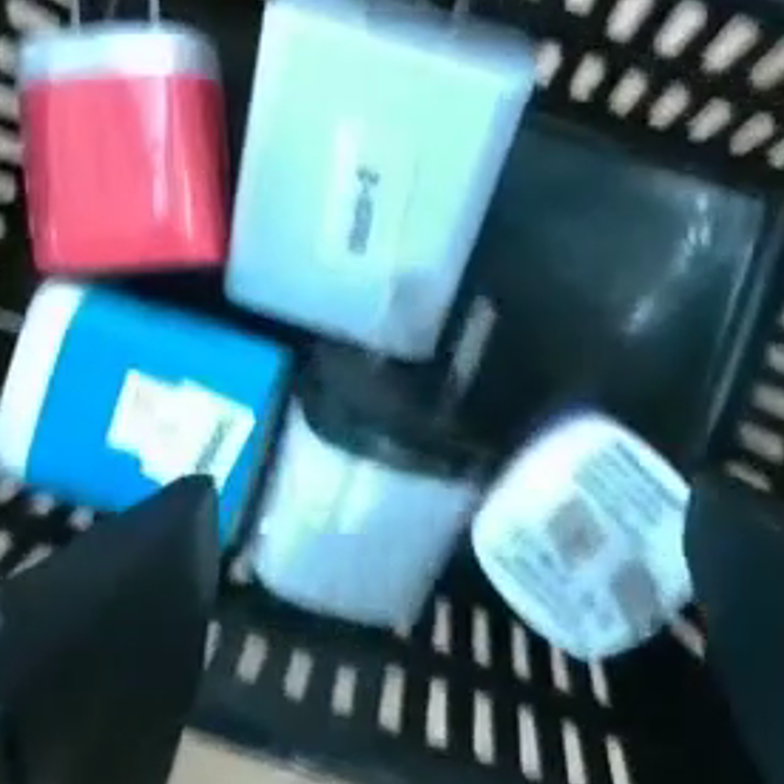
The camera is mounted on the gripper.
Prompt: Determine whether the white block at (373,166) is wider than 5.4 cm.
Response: No

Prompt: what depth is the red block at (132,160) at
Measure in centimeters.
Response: Approximately 13.1 cm

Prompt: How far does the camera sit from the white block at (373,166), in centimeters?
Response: Approximately 12.6 cm

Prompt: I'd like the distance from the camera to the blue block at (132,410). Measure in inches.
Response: Approximately 5.2 in

